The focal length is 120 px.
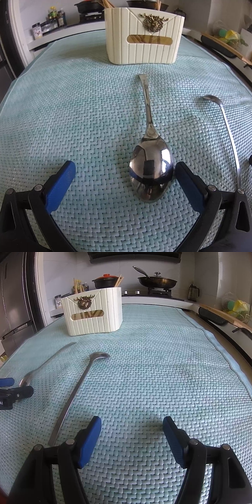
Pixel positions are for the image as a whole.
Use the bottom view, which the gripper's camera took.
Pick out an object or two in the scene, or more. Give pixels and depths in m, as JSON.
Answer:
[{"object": "slim long-handled spoon", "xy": [73, 394], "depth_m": 0.150}]

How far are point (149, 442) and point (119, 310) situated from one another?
0.321 metres

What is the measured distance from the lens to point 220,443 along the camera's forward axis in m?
0.086

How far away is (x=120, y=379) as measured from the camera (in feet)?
0.560

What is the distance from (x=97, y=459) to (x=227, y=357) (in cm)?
32.8

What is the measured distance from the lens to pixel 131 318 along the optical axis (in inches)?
15.81

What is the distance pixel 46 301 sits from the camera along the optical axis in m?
0.608

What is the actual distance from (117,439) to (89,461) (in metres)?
0.038

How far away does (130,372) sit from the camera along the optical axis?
0.180 meters

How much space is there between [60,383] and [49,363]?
9.4 cm

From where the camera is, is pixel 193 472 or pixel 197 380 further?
pixel 197 380

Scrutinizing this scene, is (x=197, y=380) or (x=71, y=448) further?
(x=197, y=380)

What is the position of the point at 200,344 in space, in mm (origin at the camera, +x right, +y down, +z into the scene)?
(186, -87, 252)

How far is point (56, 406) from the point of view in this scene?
139mm

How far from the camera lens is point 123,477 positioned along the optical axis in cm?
7.8

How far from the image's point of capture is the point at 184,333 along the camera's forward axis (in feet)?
0.975

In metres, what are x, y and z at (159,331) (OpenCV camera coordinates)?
(0.092, -0.131, 0.303)

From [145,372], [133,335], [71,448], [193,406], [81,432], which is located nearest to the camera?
[71,448]
